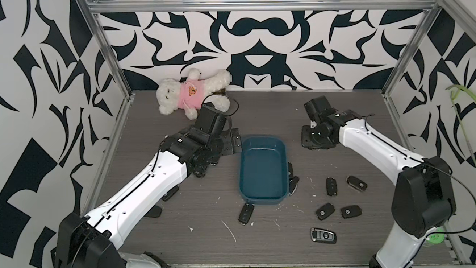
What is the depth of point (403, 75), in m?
1.16
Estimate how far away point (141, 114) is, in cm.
113.6
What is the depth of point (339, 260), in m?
0.80
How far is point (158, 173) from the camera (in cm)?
49.9
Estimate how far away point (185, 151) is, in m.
0.55
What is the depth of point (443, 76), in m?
0.93
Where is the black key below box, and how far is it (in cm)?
(247, 209), 87.9 cm
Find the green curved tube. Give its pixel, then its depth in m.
(463, 87), 0.840 m
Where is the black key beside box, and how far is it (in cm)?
(293, 180), 95.0 cm
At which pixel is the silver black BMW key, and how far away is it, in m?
(317, 234), 0.830 m
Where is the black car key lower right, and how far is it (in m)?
(346, 211), 0.874 m
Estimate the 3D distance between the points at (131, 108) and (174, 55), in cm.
30.5
